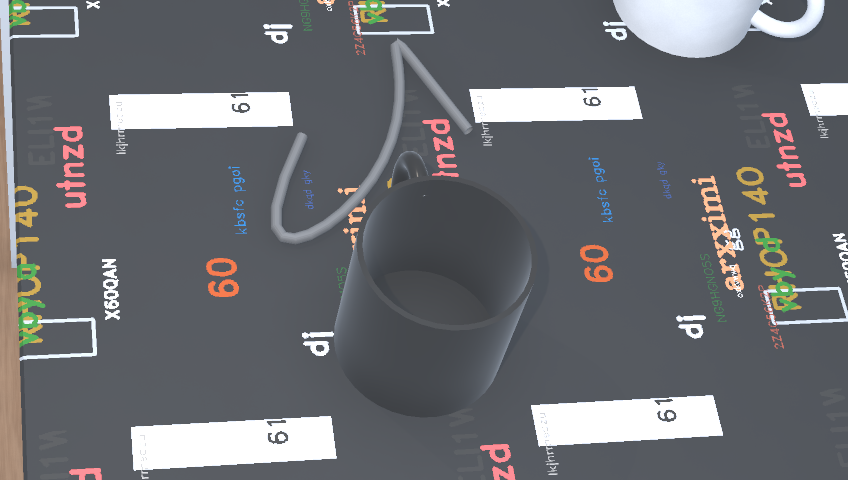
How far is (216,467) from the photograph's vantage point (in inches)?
36.40

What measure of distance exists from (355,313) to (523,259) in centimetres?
9.0

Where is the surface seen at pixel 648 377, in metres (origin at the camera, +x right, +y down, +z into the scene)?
(0.123, 0.075, 0.996)

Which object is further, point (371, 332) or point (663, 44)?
point (663, 44)

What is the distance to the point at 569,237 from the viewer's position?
1.038 m

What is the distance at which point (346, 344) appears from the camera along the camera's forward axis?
3.112 feet

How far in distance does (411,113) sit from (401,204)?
13.9 centimetres

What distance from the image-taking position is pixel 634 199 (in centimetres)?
106.0

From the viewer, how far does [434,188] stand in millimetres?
937

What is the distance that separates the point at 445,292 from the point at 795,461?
0.689 feet

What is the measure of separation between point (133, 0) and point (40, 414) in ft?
0.914

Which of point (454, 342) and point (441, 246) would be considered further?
point (441, 246)

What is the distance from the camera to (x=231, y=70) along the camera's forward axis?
3.488 ft

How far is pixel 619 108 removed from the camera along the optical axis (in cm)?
109.6

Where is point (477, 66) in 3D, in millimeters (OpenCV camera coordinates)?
(32, -104, 1095)

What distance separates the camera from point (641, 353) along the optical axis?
100.4cm

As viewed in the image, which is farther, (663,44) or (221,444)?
(663,44)

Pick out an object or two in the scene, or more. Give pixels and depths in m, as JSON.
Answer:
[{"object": "mug", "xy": [435, 277], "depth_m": 1.004}]
